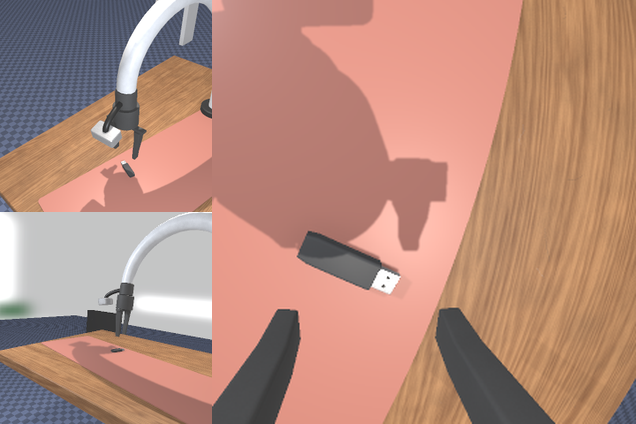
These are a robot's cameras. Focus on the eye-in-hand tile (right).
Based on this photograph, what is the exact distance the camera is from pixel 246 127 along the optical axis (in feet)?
0.465

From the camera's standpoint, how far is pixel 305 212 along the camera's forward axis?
0.519ft

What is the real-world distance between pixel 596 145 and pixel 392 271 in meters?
0.144

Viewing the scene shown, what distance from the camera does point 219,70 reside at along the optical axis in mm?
131

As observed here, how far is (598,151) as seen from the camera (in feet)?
0.599

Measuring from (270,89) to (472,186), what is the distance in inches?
4.53

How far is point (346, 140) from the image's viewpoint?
15.3 cm

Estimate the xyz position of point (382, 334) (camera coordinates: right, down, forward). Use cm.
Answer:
(-2.3, 7.3, 18.4)

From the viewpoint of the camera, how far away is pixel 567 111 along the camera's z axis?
6.79 inches

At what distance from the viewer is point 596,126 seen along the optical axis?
17.9cm

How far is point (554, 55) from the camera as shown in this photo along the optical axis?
163 mm

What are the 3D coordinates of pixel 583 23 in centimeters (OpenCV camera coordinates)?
(10.3, -11.0, 16.2)

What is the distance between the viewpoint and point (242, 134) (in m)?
0.142

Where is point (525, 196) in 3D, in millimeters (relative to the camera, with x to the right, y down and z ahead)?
(58, -8, 180)
